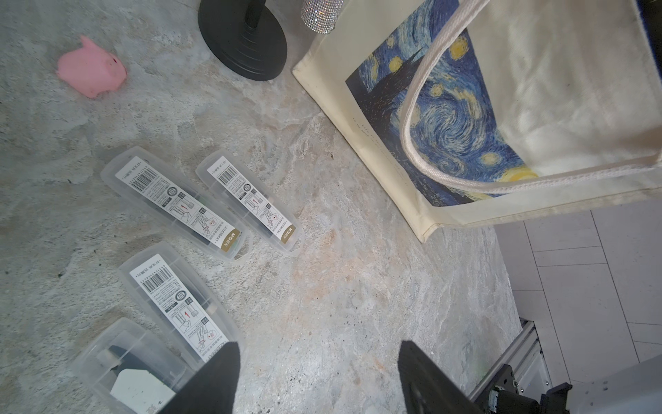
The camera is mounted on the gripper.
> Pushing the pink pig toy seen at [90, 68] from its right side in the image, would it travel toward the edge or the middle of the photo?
The edge
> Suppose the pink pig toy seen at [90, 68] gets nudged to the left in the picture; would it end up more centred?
No
